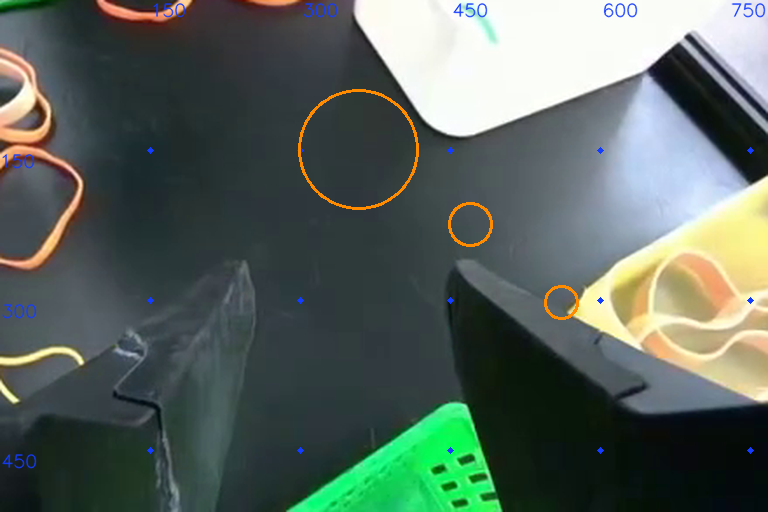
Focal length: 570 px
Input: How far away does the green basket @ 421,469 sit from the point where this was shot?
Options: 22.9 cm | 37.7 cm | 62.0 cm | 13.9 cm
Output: 22.9 cm
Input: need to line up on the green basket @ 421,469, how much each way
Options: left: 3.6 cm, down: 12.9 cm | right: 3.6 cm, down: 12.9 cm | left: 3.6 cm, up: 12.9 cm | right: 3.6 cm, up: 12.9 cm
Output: right: 3.6 cm, down: 12.9 cm
